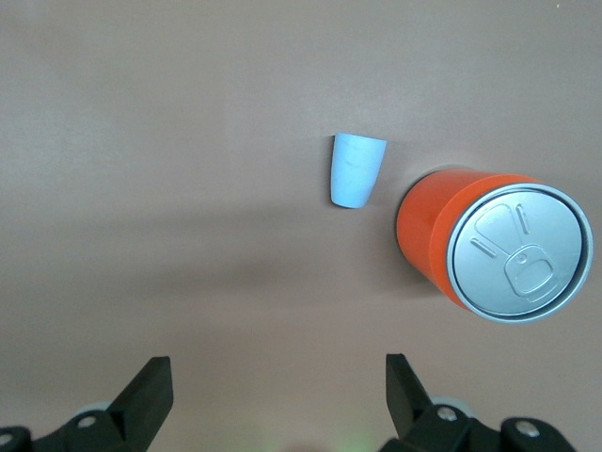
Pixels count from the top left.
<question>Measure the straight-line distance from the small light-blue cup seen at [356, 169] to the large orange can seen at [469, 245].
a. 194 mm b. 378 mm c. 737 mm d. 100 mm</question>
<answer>a.</answer>
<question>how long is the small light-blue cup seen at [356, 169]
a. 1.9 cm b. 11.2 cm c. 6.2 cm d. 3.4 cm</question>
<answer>b.</answer>
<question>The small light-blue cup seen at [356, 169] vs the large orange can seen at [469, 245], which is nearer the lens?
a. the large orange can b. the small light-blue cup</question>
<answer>a.</answer>
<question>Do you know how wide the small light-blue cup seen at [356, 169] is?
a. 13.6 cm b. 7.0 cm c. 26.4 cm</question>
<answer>b.</answer>
